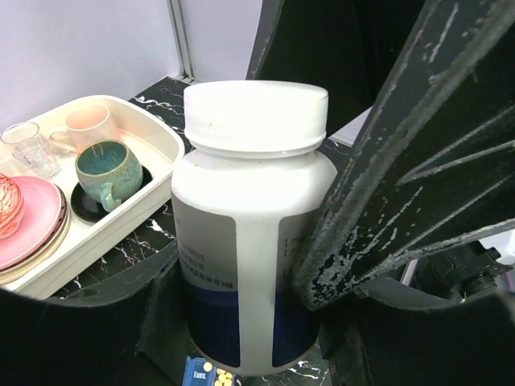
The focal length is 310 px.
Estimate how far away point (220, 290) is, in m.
0.088
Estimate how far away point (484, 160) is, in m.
0.058
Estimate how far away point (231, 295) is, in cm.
8.7
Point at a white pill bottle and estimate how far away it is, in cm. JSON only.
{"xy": [253, 182], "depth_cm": 7.6}
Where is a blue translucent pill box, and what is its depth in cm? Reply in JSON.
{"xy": [201, 373], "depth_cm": 39.0}
